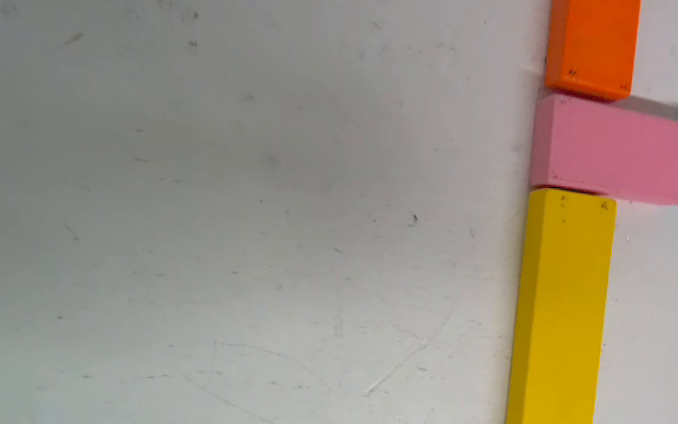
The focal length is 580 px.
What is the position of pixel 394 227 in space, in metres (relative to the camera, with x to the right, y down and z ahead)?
(0.019, 0.005, 0.194)

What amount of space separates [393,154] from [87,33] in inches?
3.43

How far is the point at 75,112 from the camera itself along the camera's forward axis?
7.36 inches

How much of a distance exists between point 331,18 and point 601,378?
152 mm

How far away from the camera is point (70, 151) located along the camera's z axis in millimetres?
186

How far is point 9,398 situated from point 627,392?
201mm

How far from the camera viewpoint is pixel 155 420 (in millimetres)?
187

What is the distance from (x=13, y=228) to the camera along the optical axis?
185 millimetres

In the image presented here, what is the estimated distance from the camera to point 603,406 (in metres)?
0.201

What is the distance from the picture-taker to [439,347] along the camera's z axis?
0.639 ft

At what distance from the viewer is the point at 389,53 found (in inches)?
7.68

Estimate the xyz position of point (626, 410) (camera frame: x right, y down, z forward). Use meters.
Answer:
(0.112, 0.073, 0.202)

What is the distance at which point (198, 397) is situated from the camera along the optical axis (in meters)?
0.188

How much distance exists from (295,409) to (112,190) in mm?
79

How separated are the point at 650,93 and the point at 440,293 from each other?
10.9 centimetres

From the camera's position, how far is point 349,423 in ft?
0.628

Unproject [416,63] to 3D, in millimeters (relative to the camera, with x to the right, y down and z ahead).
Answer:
(27, -44, 196)

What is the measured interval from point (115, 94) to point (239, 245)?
0.049 m
